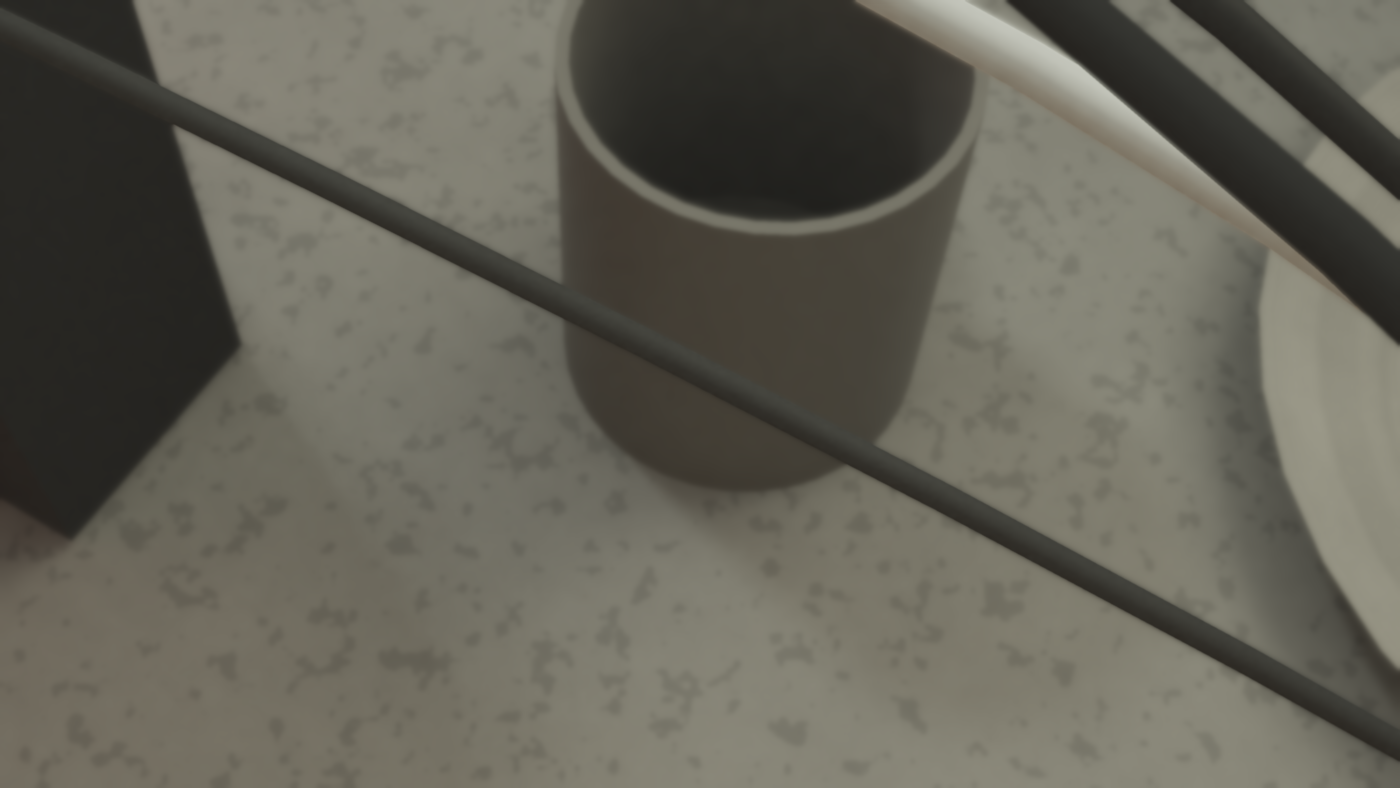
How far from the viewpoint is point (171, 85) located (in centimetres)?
50.0

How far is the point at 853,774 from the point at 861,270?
4.57 inches

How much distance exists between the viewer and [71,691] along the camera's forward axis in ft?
1.345

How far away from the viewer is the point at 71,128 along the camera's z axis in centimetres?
35.2

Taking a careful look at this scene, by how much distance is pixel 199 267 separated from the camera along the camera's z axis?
420mm

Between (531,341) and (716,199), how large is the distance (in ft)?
0.209

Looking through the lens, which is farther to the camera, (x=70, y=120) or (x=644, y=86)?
(x=644, y=86)

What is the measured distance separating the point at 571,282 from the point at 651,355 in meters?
0.236

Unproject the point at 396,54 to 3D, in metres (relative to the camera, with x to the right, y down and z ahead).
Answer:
(-0.084, -0.094, 0.509)

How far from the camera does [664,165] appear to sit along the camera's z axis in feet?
1.524

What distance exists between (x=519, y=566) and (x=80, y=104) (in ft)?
0.479

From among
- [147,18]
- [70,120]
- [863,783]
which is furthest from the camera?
[147,18]

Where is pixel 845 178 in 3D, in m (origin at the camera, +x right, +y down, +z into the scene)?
(0.037, -0.054, 0.464)

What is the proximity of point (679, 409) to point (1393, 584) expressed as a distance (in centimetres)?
16.7

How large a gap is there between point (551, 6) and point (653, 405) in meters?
0.155

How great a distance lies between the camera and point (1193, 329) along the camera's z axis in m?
0.474

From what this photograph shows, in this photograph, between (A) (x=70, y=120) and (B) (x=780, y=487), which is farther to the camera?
(B) (x=780, y=487)

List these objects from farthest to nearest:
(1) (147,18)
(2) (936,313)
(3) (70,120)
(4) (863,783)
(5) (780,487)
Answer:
(1) (147,18) → (2) (936,313) → (5) (780,487) → (4) (863,783) → (3) (70,120)

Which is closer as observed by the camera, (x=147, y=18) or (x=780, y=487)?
(x=780, y=487)

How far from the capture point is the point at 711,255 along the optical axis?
1.185 ft

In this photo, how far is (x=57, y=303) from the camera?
0.376m

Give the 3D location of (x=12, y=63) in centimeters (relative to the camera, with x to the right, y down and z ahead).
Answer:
(-12.3, -5.9, 32.8)

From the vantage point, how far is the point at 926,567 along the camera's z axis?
17.14 inches
